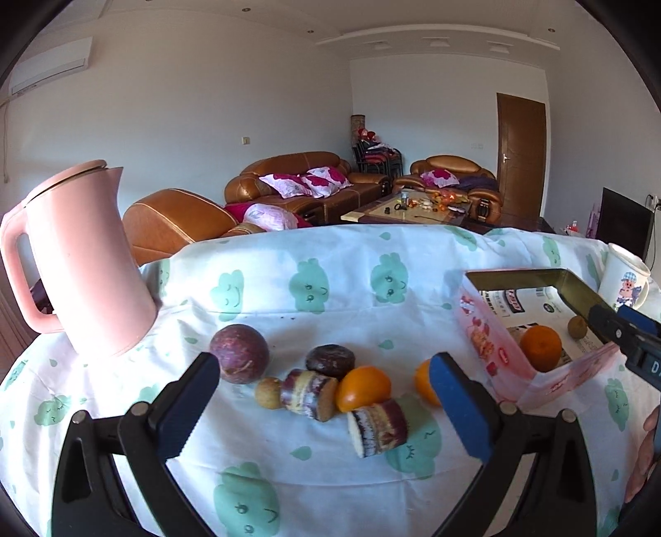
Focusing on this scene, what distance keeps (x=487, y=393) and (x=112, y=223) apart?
0.34 metres

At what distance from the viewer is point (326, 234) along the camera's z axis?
307 millimetres

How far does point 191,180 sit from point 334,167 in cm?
202.7

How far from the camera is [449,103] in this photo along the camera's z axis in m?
2.98

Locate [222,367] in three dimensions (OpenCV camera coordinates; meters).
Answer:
(-0.074, 0.063, 0.168)

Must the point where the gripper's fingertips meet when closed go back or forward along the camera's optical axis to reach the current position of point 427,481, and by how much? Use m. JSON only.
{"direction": "back", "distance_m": 0.020}

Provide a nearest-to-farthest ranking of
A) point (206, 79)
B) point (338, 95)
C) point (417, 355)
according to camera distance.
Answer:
point (417, 355), point (206, 79), point (338, 95)

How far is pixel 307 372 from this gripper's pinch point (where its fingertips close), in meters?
0.05

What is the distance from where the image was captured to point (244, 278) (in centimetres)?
28.7

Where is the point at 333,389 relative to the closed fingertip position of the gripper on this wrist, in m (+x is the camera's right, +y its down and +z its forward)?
(0.007, 0.038, 0.031)

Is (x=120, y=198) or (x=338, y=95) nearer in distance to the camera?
(x=120, y=198)

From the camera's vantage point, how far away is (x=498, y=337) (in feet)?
0.54

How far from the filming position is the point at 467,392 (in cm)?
7.1

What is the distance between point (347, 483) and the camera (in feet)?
0.39

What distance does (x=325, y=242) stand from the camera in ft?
0.98

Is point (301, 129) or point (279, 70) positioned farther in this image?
point (301, 129)

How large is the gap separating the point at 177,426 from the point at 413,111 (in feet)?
15.45

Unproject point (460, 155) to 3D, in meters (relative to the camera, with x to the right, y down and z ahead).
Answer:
(2.256, -2.093, 3.339)

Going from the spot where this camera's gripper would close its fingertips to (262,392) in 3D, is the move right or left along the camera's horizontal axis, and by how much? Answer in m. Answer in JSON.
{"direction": "left", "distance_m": 0.042}

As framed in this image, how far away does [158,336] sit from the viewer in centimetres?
24.0

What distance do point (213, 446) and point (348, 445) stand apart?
3.65 inches

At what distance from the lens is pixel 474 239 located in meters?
0.29

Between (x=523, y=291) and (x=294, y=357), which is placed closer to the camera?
(x=294, y=357)

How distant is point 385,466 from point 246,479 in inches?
3.46

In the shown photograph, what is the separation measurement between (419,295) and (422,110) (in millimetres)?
4465

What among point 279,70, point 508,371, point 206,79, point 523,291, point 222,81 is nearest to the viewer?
point 508,371

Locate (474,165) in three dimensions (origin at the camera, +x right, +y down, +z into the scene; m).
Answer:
(2.291, -1.768, 3.015)
